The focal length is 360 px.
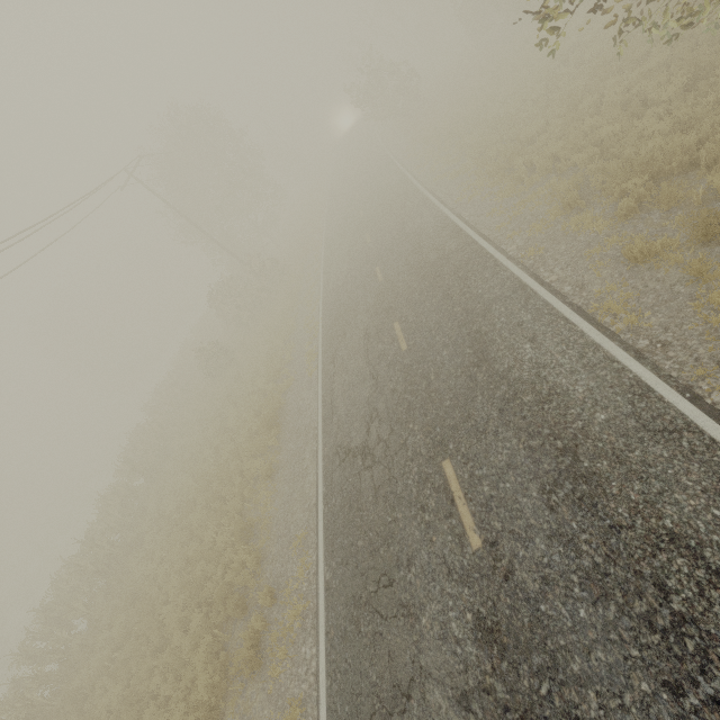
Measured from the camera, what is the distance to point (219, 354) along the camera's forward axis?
23281mm

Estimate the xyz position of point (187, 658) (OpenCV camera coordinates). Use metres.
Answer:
(-4.49, 7.77, 9.37)

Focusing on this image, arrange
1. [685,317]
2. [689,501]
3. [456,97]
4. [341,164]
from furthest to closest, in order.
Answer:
1. [341,164]
2. [456,97]
3. [685,317]
4. [689,501]

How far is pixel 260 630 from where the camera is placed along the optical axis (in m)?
8.20

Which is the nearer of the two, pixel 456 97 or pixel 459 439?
pixel 459 439

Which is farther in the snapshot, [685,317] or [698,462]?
[685,317]

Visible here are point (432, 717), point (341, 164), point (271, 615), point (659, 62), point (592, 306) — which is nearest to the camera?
point (432, 717)

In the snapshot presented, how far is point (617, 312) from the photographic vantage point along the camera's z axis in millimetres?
6805

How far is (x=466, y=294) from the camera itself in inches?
403

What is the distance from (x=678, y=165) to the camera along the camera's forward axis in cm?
805

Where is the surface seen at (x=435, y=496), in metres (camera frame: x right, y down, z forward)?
(1.45, 2.61, 6.88)

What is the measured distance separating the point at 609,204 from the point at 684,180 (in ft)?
4.50

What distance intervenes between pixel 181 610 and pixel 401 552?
8518 mm

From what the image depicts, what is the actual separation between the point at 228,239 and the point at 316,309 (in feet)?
56.5

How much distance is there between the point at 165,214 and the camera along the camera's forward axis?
3406 cm

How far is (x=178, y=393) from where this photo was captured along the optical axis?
26.4 metres

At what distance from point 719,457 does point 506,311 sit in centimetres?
492

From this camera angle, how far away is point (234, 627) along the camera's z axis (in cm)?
890

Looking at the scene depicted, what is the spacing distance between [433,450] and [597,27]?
19.6 m

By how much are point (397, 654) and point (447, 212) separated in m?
14.3
